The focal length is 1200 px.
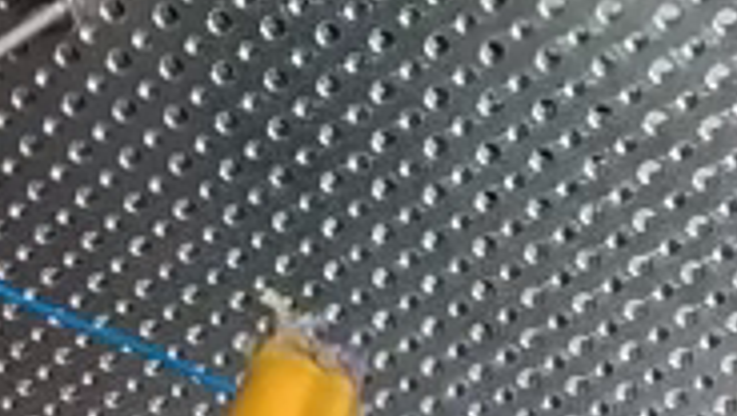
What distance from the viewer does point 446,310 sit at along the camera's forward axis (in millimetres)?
470

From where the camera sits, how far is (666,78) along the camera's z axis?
40.5cm

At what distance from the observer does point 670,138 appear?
1.352 ft

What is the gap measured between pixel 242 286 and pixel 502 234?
110 mm

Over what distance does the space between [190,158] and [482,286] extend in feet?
0.396

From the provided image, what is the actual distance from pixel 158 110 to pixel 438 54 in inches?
4.36

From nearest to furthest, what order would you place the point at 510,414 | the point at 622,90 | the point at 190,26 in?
the point at 622,90 → the point at 190,26 → the point at 510,414

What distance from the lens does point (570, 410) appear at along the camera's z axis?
47.5cm

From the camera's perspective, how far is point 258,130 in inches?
17.99

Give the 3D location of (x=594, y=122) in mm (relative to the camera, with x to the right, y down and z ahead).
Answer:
(79, -30, 419)

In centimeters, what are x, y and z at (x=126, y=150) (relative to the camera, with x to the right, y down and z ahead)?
(-9.1, -2.2, 47.9)

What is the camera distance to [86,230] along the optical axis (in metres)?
0.499

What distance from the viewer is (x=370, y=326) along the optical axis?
19.03 inches

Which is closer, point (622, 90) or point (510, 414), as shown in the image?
point (622, 90)

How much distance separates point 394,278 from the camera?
471mm

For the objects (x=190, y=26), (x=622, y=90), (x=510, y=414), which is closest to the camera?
(x=622, y=90)

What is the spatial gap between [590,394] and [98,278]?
0.205m

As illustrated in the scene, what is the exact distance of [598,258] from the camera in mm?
444

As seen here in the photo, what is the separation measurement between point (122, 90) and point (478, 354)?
0.168m

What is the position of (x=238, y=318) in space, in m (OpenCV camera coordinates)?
(-0.052, 0.044, 0.499)

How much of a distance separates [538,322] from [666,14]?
5.19 inches

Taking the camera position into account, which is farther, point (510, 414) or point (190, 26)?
point (510, 414)
